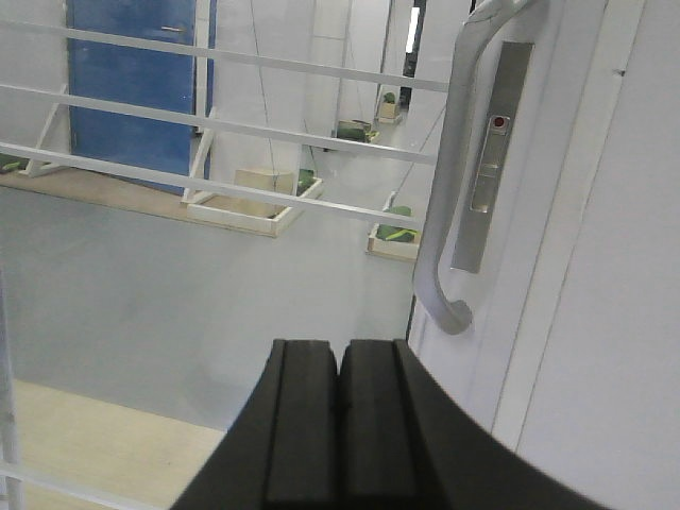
[request] distance from camera to the spot at 559,281?
[reply] That's 507 millimetres.
[request] which of the spot at 18,26 and the spot at 380,492 does the camera see from farther away
[reply] The spot at 18,26, I'd say.
[request] What is the distance between the camera and the spot at 320,474?
[reply] That's 74 millimetres.
[request] I want to know how far the spot at 482,157 is from the camera.
[reply] Estimated at 488 millimetres.
